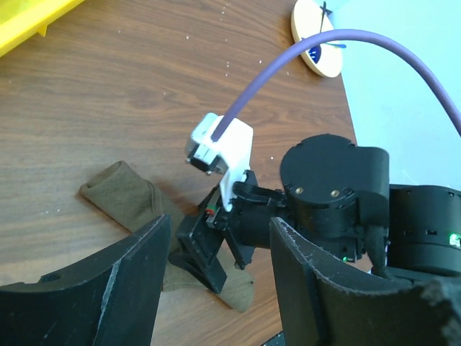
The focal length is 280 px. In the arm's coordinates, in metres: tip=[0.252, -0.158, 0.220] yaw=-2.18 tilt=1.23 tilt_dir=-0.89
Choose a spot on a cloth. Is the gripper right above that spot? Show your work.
Cloth: pixel (127, 197)
Spot straight below the gripper: (104, 241)
Offset right in the image ≈ 0.016 m
Offset up in the image ≈ 0.048 m
Image right, in the arm's axes = (cos(yaw), sin(yaw)) = (cos(-2.18), sin(-2.18)) = (-0.572, -0.820)
Image up, in the arm's axes = (-sin(yaw), cos(yaw)) = (0.820, -0.572)
Move = offset right × image right + offset up × image up = 0.016 × (-0.572, -0.820) + 0.048 × (0.820, -0.572) = (0.030, -0.041) m
New position = tip + move = (0.252, -0.158) + (0.030, -0.041) = (0.282, -0.199) m
Length of the move = √(0.030² + (-0.041)²) = 0.051 m
Lined up (within 0.02 m)? 0.051 ≥ 0.02, so no
